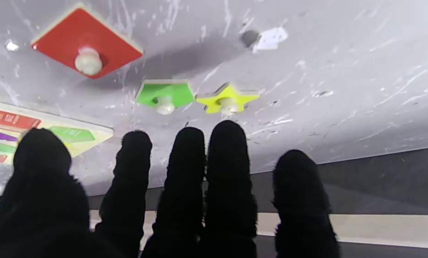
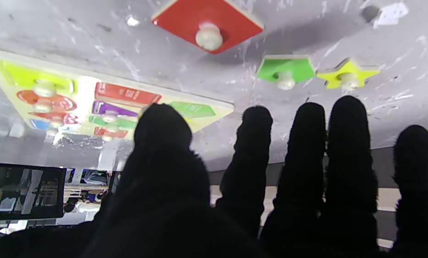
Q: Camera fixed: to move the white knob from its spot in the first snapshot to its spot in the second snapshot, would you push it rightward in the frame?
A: yes
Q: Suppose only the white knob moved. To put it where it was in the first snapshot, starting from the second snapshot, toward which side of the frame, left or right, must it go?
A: left
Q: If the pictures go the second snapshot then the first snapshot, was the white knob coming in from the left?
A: no
